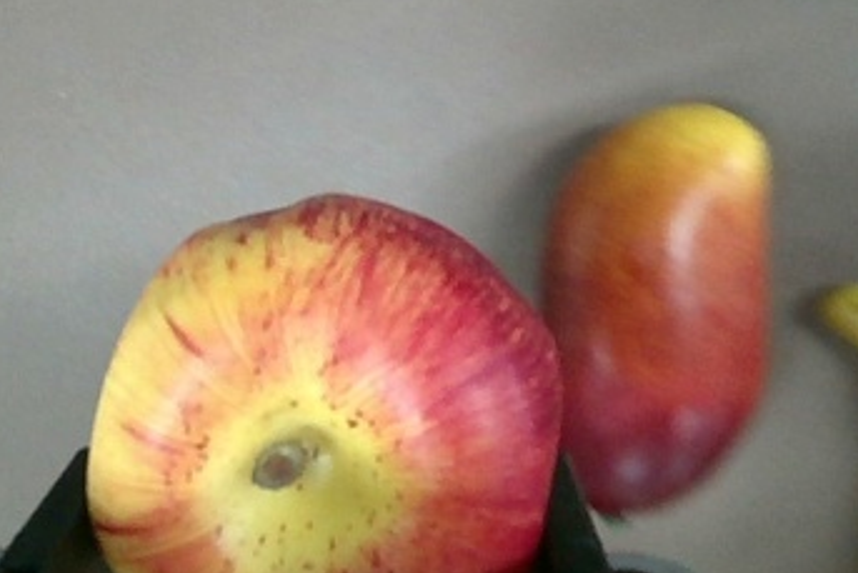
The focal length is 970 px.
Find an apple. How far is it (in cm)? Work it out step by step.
Pixel: (331, 411)
Endpoints: (102, 401), (546, 500)
Apparent span = sqrt((546 - 102)^2 + (500 - 401)^2) = 455 px
True span: about 6.1 cm
Distance = focal length * true span / apparent span = 970 * 6.1 / 455 = 13.0 cm
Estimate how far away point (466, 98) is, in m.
0.319
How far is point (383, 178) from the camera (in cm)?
32.7
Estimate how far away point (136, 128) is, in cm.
34.3
